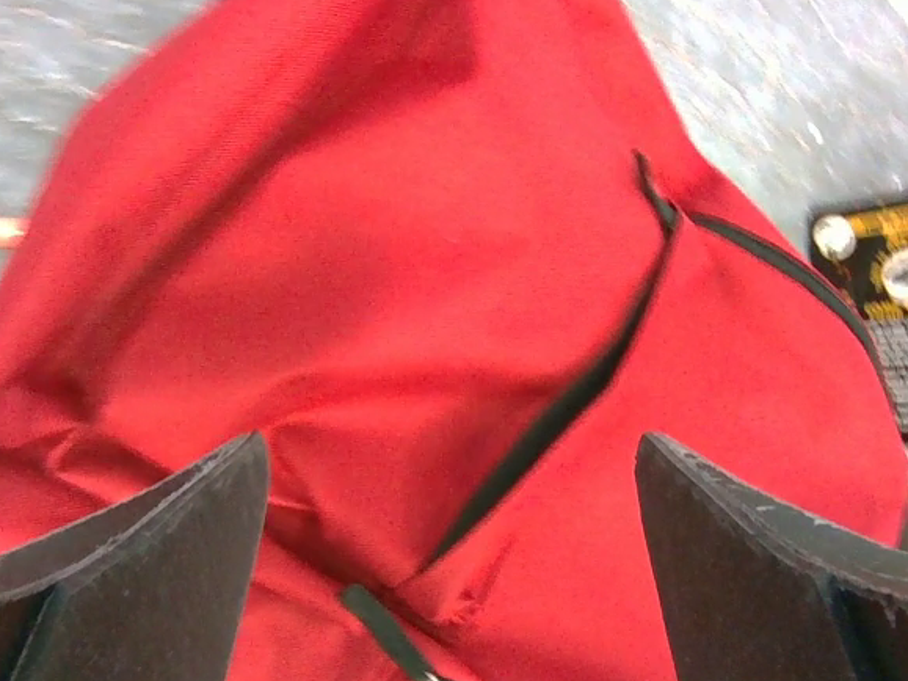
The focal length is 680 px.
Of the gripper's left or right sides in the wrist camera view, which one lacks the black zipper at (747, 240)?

Left

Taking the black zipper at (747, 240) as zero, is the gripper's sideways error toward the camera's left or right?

Left

